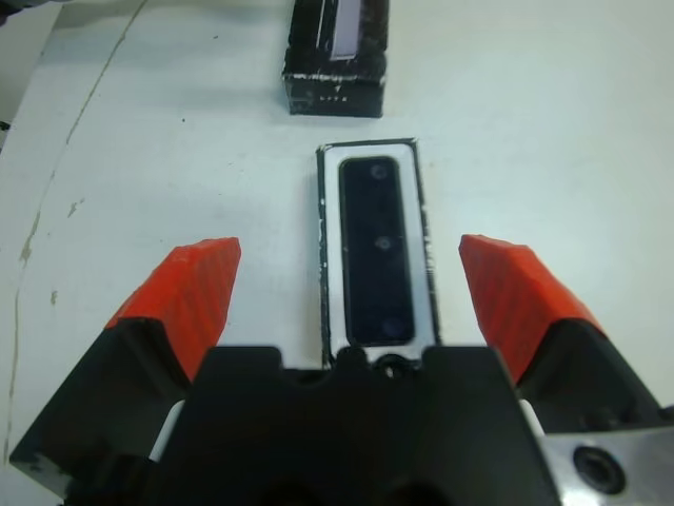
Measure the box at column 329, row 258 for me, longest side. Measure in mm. The longest side of the box at column 329, row 258 is approximately 97 mm.
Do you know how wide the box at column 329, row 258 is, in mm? Width-wise, the box at column 329, row 258 comes in at 46 mm.
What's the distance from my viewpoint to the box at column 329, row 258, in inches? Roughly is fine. The box at column 329, row 258 has a depth from the camera of 5 in.
